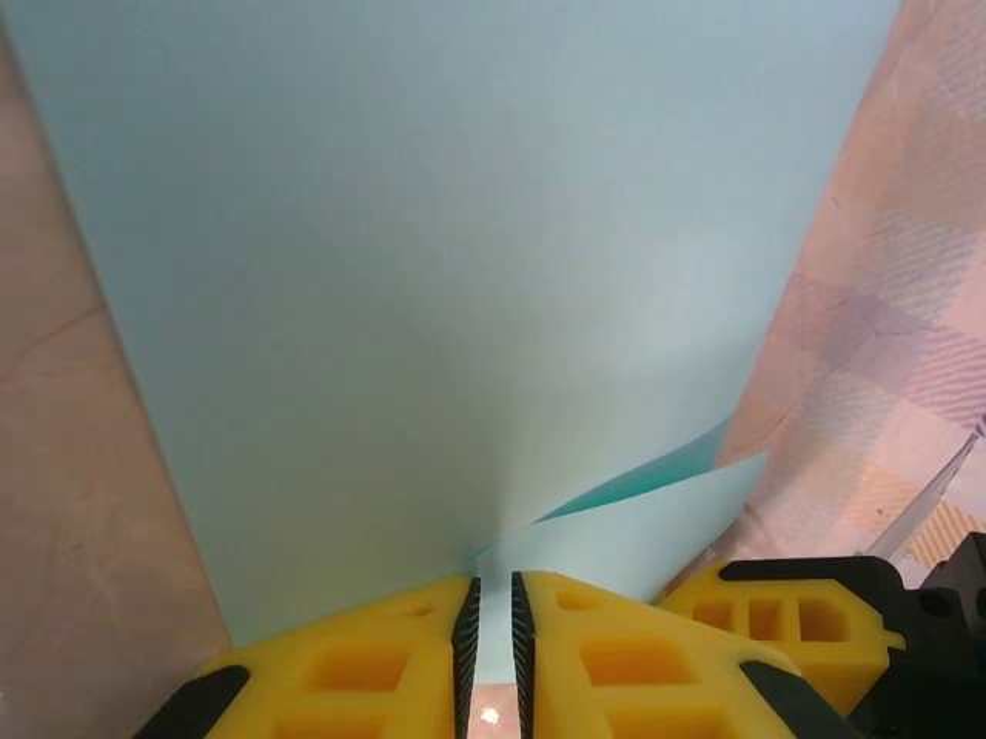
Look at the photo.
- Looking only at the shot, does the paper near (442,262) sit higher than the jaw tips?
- yes
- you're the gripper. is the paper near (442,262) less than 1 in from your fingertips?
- no
